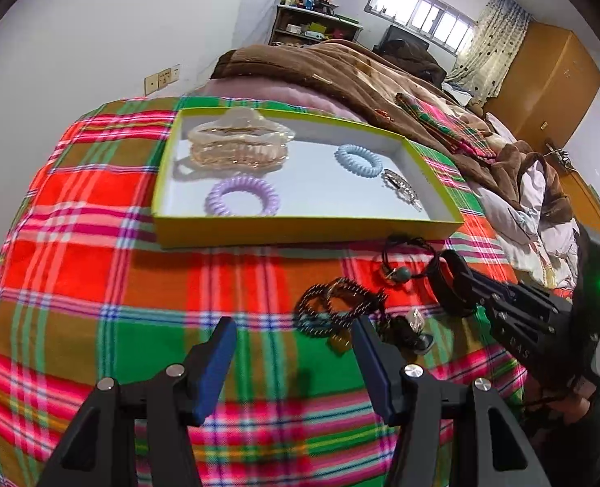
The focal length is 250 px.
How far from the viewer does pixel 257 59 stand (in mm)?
396

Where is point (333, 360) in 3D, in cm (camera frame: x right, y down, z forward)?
(2.1, 7.2, 14.2)

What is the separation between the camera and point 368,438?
0.114 m

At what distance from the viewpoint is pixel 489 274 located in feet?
0.782

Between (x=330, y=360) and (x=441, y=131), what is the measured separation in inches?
27.12

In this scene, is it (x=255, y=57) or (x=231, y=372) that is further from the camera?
(x=255, y=57)

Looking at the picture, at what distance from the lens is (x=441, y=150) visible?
1.600ft

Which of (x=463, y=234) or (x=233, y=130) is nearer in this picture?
(x=233, y=130)

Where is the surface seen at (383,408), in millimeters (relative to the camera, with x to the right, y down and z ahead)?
(28, 53, 65)

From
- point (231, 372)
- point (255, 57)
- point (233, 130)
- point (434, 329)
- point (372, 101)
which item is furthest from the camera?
point (372, 101)

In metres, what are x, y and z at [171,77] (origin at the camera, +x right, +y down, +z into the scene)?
(-0.610, -0.815, 0.900)

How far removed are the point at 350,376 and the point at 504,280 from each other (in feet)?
0.855

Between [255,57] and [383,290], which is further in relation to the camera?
[255,57]

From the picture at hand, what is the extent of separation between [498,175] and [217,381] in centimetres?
94.1

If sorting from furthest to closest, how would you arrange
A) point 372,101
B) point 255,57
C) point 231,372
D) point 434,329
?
1. point 372,101
2. point 255,57
3. point 434,329
4. point 231,372

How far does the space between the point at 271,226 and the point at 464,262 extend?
0.592 feet

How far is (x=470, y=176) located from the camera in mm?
497

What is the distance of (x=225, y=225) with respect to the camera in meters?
0.146

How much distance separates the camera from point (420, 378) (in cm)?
6.8

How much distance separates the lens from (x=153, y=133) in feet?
0.716

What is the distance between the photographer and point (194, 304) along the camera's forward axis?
0.452 ft

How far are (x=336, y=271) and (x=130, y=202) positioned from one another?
16.9 cm

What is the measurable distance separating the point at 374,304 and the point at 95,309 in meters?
0.185
